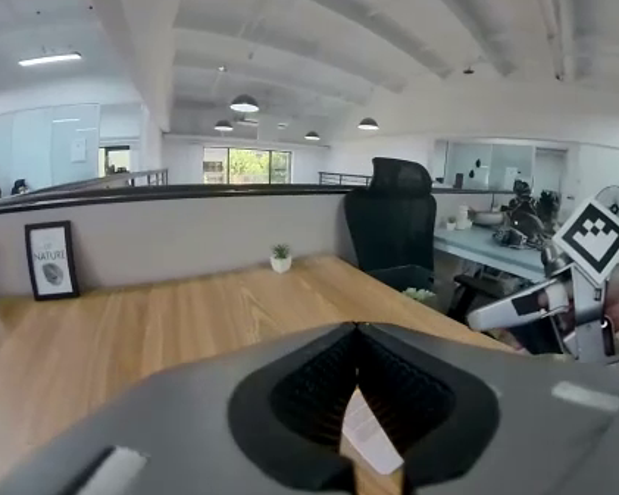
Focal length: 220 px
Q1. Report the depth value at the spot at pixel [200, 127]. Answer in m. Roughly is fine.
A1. ~5.5 m

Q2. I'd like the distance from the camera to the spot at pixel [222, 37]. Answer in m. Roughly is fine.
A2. ~3.1 m

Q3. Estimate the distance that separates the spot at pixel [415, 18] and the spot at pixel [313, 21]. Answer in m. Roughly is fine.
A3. ~1.8 m

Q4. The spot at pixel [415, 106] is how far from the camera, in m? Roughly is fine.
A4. ~4.6 m

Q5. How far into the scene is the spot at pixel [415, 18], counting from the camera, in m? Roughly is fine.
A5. ~2.2 m

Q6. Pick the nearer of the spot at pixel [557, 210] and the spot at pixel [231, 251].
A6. The spot at pixel [231, 251]

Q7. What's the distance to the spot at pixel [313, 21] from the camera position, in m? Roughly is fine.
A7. ~2.7 m

